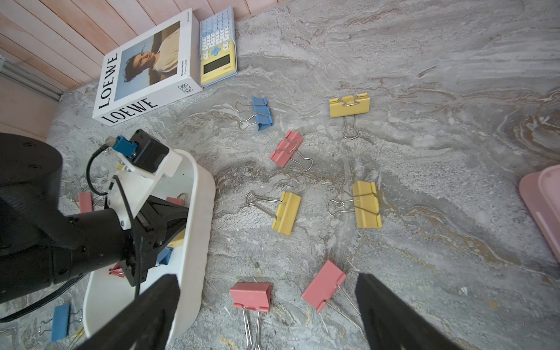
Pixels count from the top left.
Q1. Which of the yellow binder clip at (286, 210) and the pink binder clip at (288, 145) is closer to the fingertips of the robot arm?
A1. Pretty sure it's the yellow binder clip.

